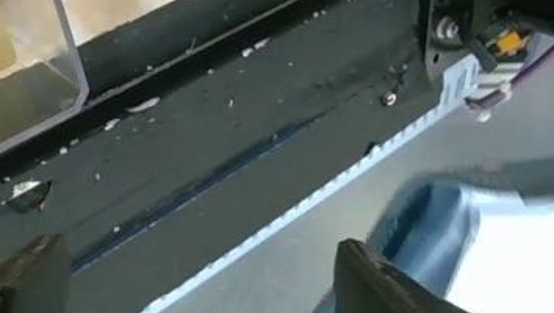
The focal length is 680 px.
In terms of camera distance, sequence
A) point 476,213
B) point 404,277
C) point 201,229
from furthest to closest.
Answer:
point 201,229 > point 476,213 > point 404,277

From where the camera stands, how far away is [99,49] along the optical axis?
11.15 inches

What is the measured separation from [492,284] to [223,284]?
9.73 inches

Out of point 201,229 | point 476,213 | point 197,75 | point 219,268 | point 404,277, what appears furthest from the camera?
point 219,268

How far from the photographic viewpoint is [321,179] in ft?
1.35

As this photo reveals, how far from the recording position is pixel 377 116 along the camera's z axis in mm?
422

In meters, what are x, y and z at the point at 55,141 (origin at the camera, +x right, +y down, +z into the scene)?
(-0.092, -0.006, 0.272)

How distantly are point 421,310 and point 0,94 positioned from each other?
192 mm

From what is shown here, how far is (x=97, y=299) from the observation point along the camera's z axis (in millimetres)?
321

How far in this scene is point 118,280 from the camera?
12.83 inches

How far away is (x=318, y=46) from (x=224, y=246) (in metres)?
0.12

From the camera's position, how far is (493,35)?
461 mm

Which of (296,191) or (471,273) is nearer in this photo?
(471,273)

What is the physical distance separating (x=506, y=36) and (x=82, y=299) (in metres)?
0.33

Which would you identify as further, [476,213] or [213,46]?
[213,46]

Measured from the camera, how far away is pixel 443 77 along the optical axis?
1.503 ft

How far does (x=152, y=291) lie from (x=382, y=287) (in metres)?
0.26

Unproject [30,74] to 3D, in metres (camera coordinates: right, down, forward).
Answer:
(-0.093, -0.031, 0.247)

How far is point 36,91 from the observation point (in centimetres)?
25.3

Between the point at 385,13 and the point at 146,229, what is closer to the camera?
the point at 146,229

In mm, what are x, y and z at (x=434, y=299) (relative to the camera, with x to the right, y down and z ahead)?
(24, 22, 108)

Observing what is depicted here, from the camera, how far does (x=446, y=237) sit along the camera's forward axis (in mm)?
152

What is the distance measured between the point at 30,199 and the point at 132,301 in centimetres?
9.3
